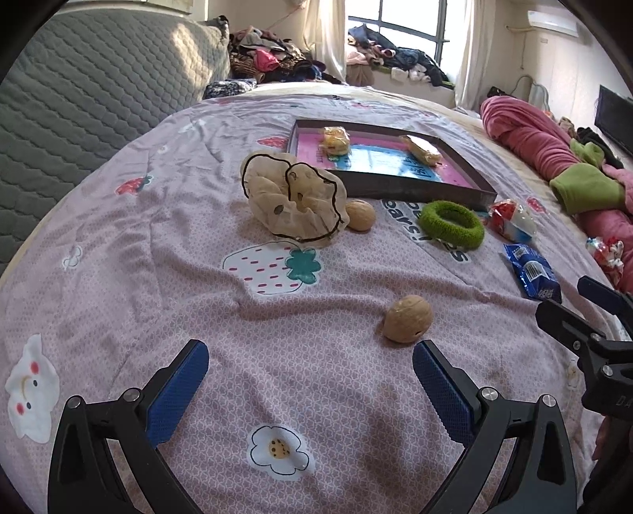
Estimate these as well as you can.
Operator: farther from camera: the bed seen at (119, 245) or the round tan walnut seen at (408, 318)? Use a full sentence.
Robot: When the bed seen at (119, 245) and the round tan walnut seen at (408, 318) are compared by camera distance, the farther is the bed.
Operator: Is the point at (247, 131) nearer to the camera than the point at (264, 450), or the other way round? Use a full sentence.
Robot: Of the point at (264, 450) and the point at (247, 131), the one in front from the camera's view is the point at (264, 450).
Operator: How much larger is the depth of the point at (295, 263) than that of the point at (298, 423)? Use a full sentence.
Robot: Compared with the point at (298, 423), the point at (295, 263) is farther from the lens by 84mm.
